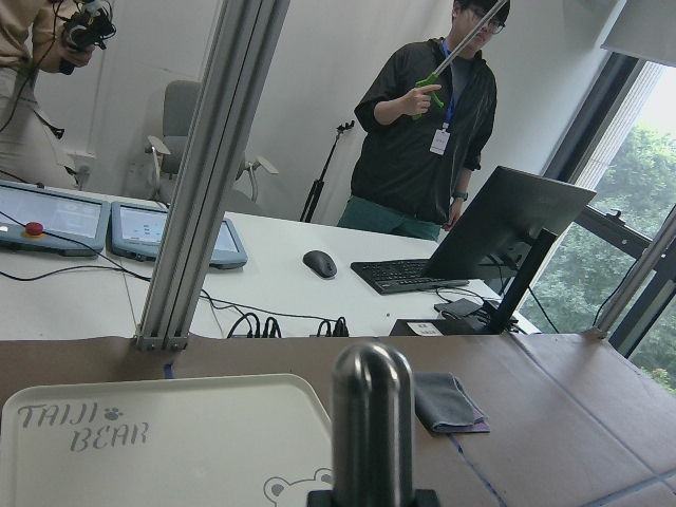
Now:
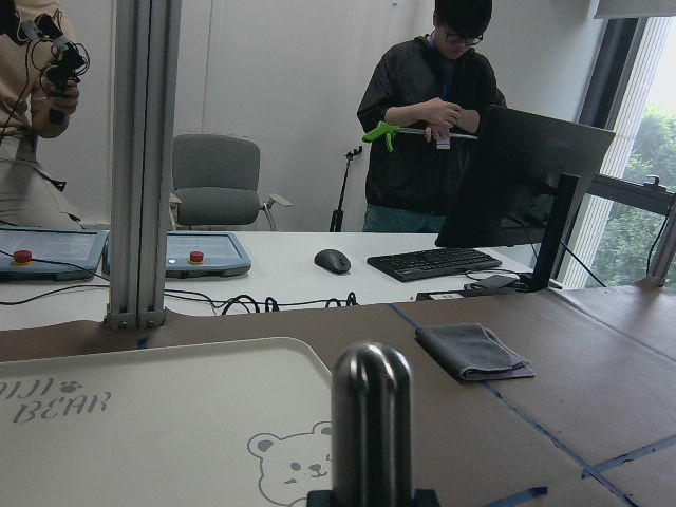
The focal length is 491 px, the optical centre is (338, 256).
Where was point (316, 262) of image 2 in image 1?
[304, 261]
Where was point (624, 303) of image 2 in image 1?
[570, 354]
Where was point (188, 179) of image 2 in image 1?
[178, 127]
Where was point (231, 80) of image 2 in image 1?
hidden
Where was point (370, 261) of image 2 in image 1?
[353, 266]
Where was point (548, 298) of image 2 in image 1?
[508, 343]
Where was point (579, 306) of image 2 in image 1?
[532, 355]
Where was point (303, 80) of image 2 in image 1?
[310, 46]
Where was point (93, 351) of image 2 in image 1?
[127, 374]
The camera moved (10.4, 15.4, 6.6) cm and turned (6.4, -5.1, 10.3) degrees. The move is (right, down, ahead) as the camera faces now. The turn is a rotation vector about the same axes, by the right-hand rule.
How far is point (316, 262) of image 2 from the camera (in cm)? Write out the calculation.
Same point in image 1: (304, 261)
Lens distortion: small
Without the rotation = (304, 261) rotated by (-6.4, 5.1, -10.3) degrees = (354, 318)
Shift in y = 318 - 262 = 56 px
Pixels from centre = 318 - 256 = 62 px
Depth = (focal length * move down - pixels from centre * move ahead) / shift = (491 * 15.4 - 62 * 6.6) / 56 = (7561.4 - 409.2) / 56 = 7152.2 / 56 = 127.7 cm
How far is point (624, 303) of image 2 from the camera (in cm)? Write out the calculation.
Same point in image 1: (570, 354)
Lens distortion: small
Without the rotation = (570, 354) rotated by (-6.4, 5.1, -10.3) degrees = (653, 368)
Shift in y = 368 - 303 = 65 px
Pixels from centre = 368 - 256 = 112 px
Depth = (focal length * move down - pixels from centre * move ahead) / shift = (491 * 15.4 - 112 * 6.6) / 65 = (7561.4 - 739.2) / 65 = 6822.2 / 65 = 105.0 cm
